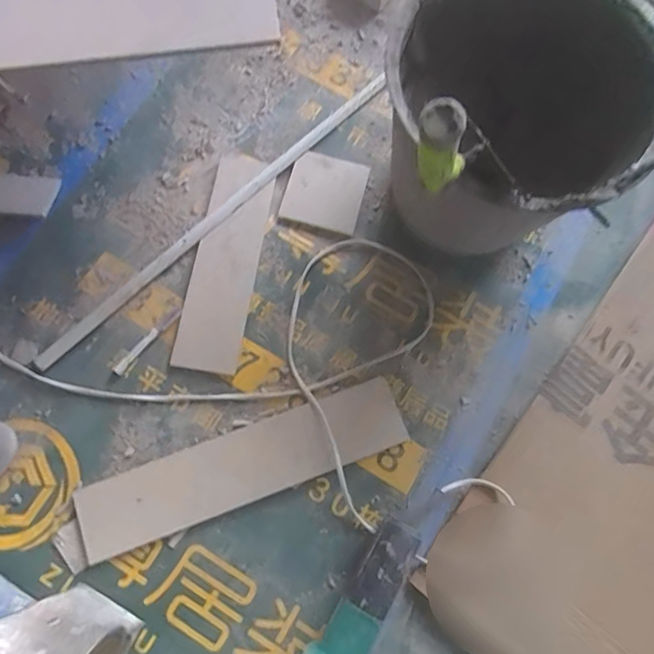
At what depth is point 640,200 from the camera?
75.2 centimetres

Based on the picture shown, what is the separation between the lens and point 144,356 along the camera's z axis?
0.67m

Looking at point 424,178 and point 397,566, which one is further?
point 397,566

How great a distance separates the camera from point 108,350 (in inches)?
26.36

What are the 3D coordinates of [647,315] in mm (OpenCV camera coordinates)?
(468, -17, 693)

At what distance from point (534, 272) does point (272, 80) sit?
52.1cm

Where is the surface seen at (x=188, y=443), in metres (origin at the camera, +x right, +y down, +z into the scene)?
(-0.189, 0.158, 0.647)

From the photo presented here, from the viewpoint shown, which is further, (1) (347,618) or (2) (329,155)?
(2) (329,155)

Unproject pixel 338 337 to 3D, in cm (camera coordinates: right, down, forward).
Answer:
(1.7, 1.5, 69.3)

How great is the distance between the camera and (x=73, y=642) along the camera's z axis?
0.49 meters

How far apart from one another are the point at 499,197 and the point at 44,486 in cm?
66.1

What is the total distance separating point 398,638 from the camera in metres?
0.59

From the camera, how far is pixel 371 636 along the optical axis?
0.54 meters

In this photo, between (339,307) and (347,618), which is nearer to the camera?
(347,618)

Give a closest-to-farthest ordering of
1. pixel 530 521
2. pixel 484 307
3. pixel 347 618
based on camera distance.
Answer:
pixel 347 618
pixel 530 521
pixel 484 307

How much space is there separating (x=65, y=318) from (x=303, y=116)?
0.48 meters

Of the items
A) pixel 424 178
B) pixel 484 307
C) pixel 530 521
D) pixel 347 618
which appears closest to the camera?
pixel 424 178

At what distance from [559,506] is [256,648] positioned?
430 mm

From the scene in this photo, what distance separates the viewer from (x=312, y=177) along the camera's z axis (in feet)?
2.38

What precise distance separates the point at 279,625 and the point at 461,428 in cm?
34.5

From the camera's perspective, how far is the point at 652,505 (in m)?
0.63

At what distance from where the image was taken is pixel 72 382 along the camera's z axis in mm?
654

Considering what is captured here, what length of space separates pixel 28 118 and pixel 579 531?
3.336 feet
